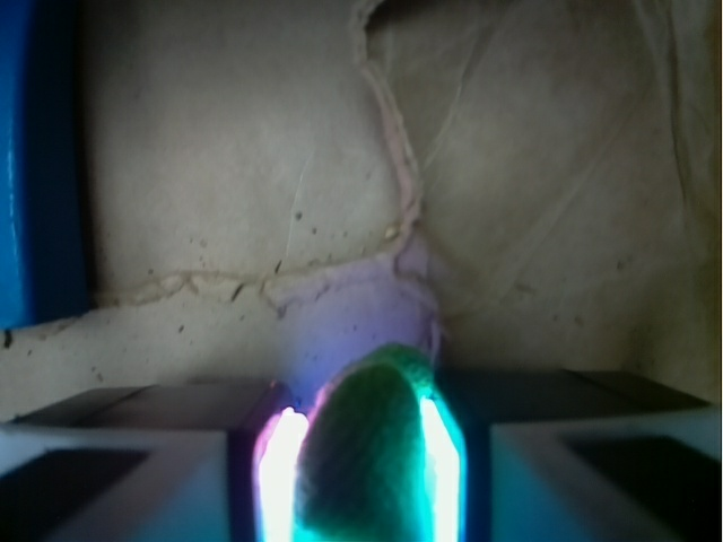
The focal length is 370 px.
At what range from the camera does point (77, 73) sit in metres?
0.063

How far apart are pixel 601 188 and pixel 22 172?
9.4 cm

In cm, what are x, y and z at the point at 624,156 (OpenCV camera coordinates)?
(5.0, -2.1, 6.3)

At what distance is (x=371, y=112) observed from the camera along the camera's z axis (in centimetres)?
6.5

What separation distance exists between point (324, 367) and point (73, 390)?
0.154 feet

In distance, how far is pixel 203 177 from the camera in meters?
0.065

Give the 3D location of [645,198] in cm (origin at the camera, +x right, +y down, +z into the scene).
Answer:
(5.5, -1.4, 6.4)

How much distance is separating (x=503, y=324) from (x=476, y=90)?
0.133 feet

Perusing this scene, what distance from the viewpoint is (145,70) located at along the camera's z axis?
0.064 m

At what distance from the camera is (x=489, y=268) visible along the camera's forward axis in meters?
0.065

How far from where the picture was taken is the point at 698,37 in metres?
0.055

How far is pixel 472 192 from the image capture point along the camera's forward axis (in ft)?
0.209

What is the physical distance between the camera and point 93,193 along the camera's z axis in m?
0.065

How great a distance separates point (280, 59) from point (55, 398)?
0.074 meters

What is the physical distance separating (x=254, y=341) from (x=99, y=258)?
32 millimetres

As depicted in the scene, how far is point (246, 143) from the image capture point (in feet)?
0.214

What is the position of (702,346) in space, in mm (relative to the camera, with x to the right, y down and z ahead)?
(70, 14, 66)
